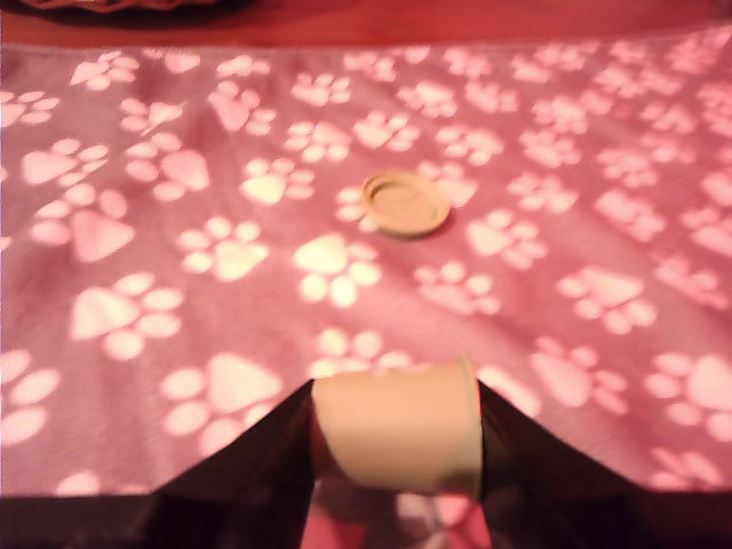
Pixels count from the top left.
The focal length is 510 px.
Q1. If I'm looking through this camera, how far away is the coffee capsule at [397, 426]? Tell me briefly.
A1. Somewhere near 4.4 inches.

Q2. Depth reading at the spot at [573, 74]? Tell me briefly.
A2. I'd say 13.5 inches.

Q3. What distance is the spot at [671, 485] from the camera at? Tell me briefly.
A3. Depth: 5.7 inches.

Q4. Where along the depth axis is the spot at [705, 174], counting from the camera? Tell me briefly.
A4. I'd say 11.0 inches.

